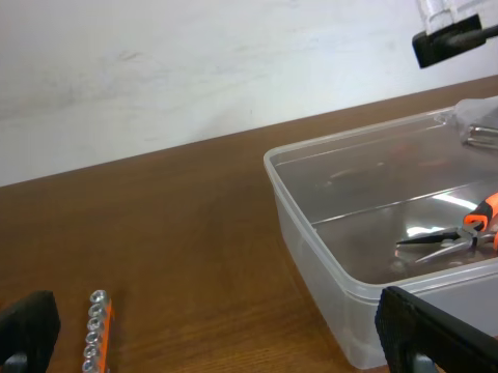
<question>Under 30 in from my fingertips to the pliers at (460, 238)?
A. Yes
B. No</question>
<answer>A</answer>
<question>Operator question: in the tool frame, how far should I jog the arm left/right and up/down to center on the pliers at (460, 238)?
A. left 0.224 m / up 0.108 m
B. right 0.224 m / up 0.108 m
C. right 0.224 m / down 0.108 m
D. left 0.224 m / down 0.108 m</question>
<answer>C</answer>
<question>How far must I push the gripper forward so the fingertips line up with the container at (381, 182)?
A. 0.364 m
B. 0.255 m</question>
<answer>B</answer>
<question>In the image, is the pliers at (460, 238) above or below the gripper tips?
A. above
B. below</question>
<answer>A</answer>
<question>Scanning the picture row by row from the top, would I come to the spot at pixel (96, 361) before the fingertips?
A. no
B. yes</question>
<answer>A</answer>
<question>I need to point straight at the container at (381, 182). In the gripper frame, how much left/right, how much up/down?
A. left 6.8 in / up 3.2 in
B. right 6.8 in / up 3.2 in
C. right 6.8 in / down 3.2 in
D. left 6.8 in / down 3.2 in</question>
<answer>C</answer>
